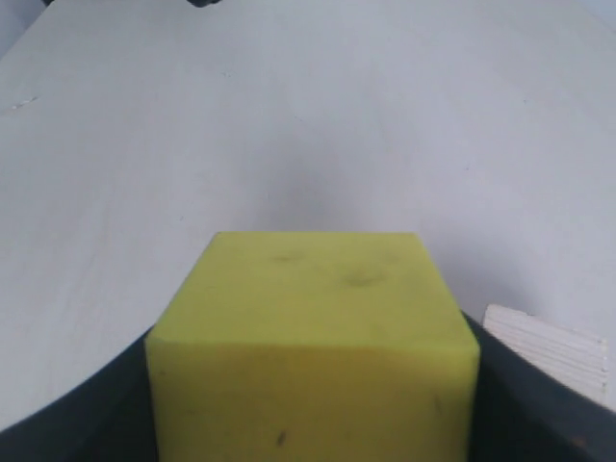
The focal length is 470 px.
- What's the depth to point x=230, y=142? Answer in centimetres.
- 41.3 centimetres
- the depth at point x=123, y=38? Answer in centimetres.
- 57.9 centimetres
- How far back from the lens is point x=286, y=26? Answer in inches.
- 23.1 inches
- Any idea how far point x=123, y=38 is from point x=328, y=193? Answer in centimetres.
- 37.9 centimetres
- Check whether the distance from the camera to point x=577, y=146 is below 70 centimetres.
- Yep
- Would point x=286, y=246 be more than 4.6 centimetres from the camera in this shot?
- Yep
